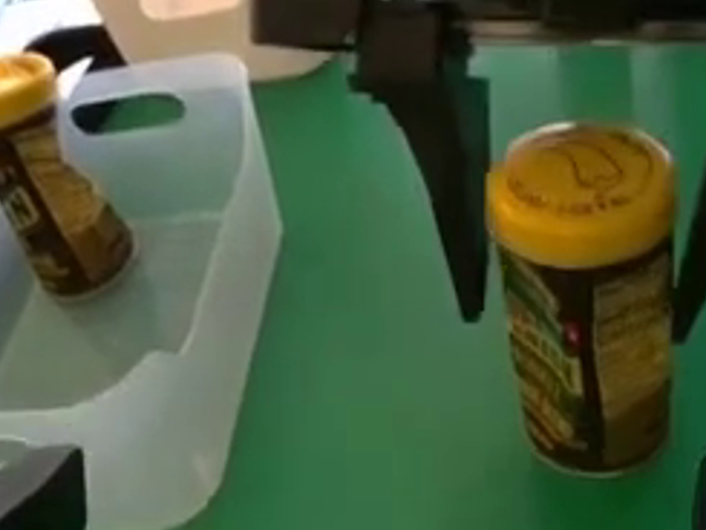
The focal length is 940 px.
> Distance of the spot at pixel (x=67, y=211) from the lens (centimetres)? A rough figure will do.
Around 40 cm.
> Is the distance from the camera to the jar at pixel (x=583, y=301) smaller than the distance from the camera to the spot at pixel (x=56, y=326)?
yes
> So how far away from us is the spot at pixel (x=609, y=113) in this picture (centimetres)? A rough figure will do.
The depth is 44 cm.
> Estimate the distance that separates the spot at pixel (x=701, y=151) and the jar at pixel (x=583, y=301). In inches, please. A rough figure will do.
Just about 8 in.
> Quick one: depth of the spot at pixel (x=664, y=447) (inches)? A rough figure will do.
12 in.
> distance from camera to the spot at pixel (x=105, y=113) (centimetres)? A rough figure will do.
Depth: 45 cm.
